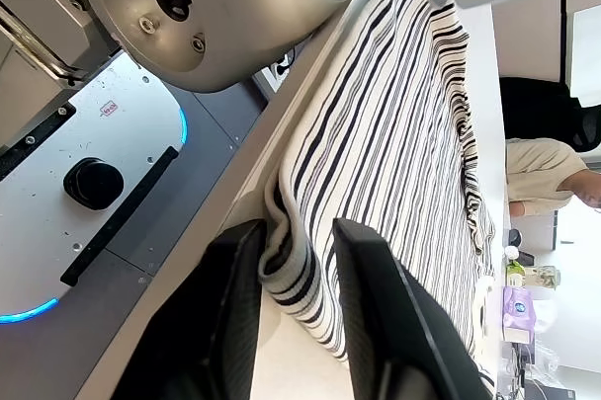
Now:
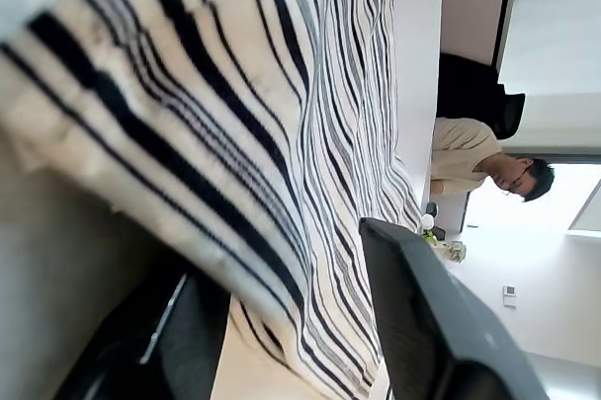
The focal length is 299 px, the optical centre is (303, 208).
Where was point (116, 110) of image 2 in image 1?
moved
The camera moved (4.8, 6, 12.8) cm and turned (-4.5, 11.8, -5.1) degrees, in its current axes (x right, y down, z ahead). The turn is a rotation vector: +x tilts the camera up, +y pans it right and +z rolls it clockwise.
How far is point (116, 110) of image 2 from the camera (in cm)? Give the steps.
In image 1: it moved, so can't triangulate
Depth by eye ≈ 5.8 cm
